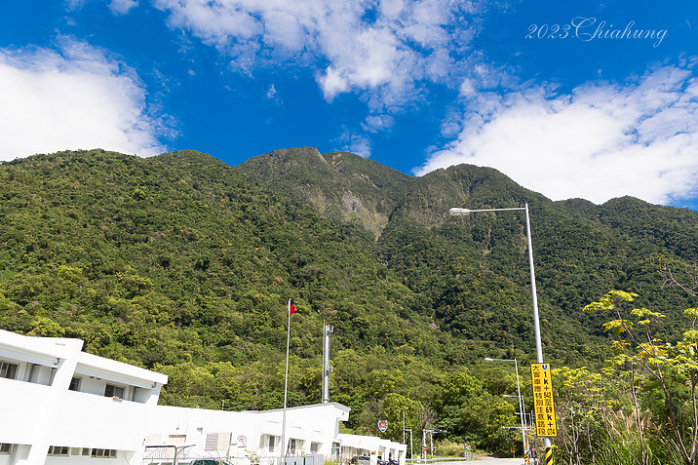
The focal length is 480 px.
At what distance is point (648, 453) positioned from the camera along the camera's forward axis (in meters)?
7.78

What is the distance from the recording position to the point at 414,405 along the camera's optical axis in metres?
70.6

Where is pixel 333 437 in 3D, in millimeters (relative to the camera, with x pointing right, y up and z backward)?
(-1399, -19269, -45322)

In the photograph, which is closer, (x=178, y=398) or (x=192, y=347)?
(x=178, y=398)

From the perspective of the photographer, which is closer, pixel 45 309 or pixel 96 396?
pixel 96 396

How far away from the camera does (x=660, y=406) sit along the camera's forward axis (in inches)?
378

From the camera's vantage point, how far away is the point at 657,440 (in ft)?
29.6

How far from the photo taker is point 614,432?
33.9ft

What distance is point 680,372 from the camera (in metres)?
9.69

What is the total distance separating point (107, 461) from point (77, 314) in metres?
61.3

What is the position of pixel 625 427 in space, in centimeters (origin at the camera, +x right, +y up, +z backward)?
(625, -440, -1076)

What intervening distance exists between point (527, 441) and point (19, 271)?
7893cm

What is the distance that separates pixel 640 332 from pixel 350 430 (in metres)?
47.1

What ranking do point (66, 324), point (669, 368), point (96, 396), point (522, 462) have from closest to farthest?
point (669, 368) → point (96, 396) → point (522, 462) → point (66, 324)

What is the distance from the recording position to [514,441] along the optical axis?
72.3 meters

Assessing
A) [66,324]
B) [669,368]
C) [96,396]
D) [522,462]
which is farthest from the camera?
[66,324]

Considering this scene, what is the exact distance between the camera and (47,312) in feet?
233

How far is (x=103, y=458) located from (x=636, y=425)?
22.8m

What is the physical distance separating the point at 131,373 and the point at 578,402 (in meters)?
22.5

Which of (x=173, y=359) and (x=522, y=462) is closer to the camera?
(x=522, y=462)

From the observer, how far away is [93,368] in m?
22.5

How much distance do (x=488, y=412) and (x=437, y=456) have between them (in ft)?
34.0

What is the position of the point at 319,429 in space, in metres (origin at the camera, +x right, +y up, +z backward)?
(-2.66, -17.76, -43.46)
